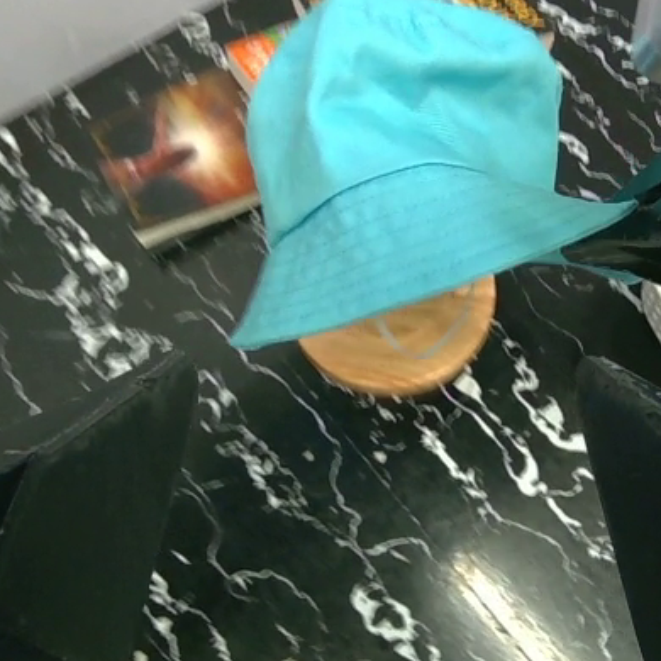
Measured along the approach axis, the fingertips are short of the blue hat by 5.1 inches.
